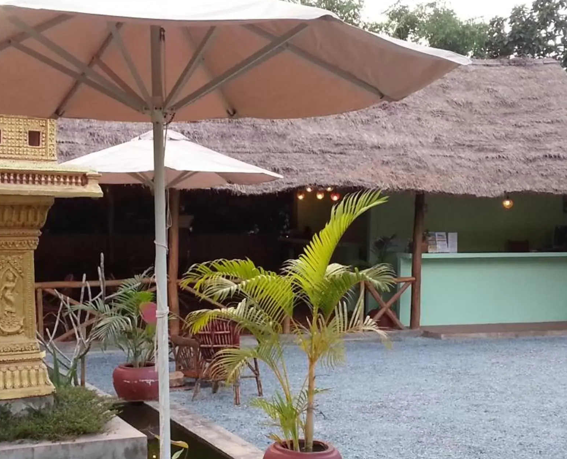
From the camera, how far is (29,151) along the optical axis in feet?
17.2

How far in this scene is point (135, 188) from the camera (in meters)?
12.1

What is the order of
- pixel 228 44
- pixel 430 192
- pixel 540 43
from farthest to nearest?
pixel 540 43 > pixel 430 192 > pixel 228 44

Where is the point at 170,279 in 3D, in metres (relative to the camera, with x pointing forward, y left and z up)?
(8.73, 1.25, -0.55)

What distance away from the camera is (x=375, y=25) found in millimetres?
24115

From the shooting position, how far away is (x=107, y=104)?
4137 millimetres

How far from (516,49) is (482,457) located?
18864mm

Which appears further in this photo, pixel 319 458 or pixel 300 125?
pixel 300 125

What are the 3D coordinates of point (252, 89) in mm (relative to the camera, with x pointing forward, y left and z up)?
(3930, 155, 669)

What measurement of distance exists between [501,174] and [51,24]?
869 centimetres

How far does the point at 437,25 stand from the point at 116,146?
17718 millimetres

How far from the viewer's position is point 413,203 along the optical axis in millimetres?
12332

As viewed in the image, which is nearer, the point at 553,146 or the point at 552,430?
the point at 552,430

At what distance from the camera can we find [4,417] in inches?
172

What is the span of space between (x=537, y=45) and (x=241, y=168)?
16774 mm

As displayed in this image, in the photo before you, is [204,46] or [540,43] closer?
[204,46]

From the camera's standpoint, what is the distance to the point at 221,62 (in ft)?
12.4

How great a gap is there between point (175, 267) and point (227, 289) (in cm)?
553

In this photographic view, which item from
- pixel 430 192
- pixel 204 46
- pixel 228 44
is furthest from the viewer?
pixel 430 192

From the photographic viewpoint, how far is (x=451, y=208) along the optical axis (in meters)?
12.8

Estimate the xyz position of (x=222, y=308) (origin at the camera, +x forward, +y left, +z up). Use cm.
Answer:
(393, 31, -39)

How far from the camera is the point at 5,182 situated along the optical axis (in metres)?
4.38

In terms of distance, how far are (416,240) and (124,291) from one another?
17.0 ft
